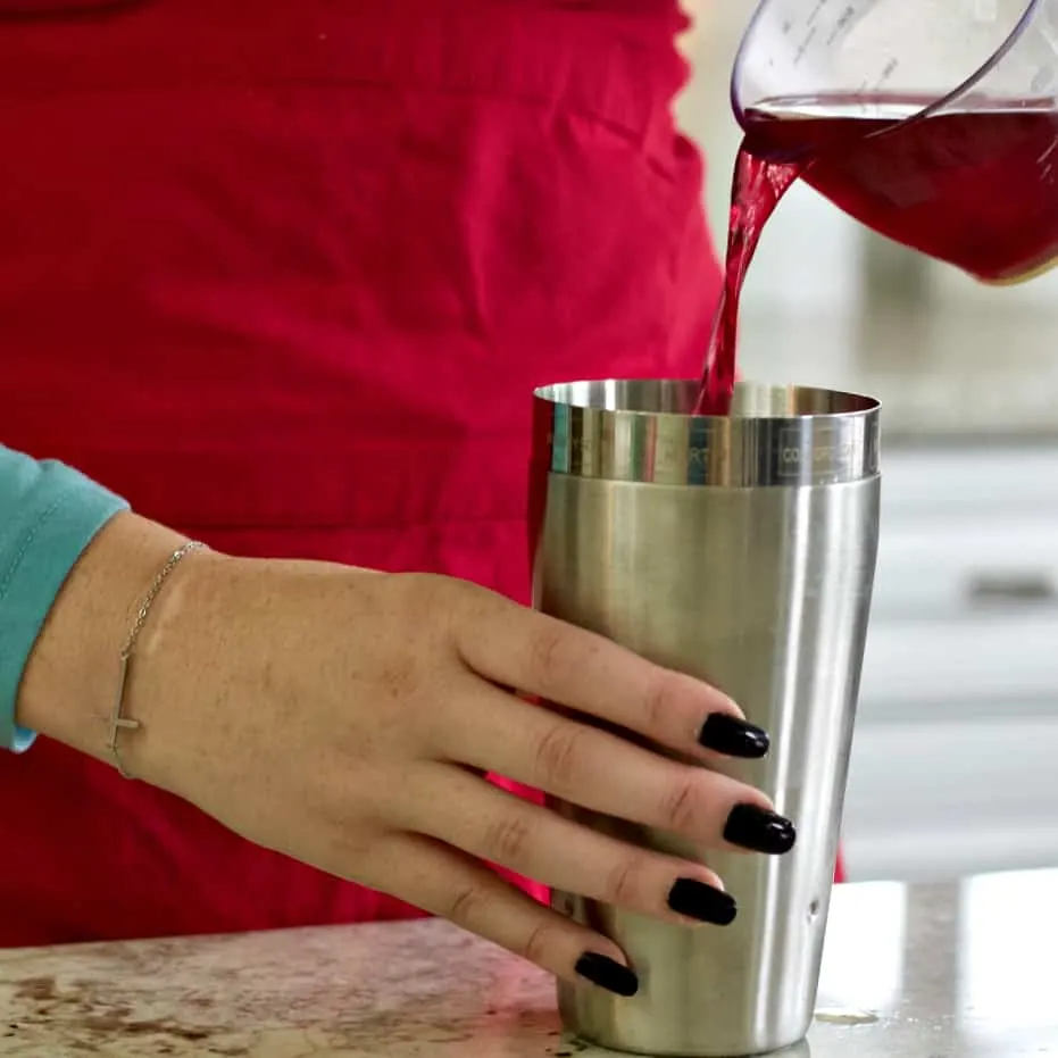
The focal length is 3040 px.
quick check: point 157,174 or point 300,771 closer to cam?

point 300,771

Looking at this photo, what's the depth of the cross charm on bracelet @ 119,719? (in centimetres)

77.0cm

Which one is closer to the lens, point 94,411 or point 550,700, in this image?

point 550,700

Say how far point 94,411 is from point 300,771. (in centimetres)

19.7cm

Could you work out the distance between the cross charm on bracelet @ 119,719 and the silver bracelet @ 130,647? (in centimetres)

2.0cm

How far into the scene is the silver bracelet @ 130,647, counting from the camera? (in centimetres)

76.4cm

